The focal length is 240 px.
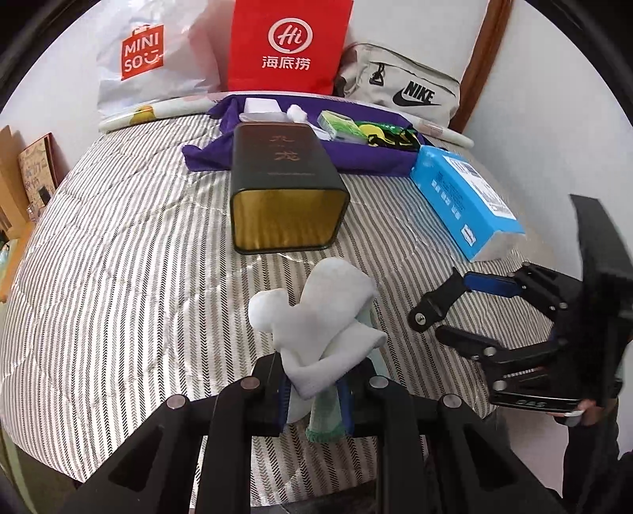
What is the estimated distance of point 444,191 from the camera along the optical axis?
0.247 meters

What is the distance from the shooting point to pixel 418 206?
276 millimetres

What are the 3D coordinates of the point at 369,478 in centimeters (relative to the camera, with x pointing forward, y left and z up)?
(11.0, -3.6, -12.9)

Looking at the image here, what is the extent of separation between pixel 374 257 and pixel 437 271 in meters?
0.070

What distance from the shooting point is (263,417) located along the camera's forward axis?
0.065 meters

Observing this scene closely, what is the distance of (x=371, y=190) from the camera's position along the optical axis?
0.891 ft

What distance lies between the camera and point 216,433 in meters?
0.052

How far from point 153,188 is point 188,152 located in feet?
0.178

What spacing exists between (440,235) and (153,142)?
41.6 centimetres

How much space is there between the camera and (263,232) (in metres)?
0.170

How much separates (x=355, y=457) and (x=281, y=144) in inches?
9.07

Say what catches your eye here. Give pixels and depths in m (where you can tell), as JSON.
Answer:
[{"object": "grey sling bag", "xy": [403, 91], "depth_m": 0.407}, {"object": "red paper bag", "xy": [286, 43]}, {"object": "white shopping bag", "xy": [154, 59]}]

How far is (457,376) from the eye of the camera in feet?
0.521

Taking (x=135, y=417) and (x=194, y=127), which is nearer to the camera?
(x=135, y=417)

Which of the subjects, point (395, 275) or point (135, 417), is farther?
point (395, 275)

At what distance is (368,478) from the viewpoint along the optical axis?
0.361ft

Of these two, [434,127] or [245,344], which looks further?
[434,127]

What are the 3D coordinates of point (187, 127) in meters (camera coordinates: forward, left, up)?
(0.302, 0.203, 0.238)
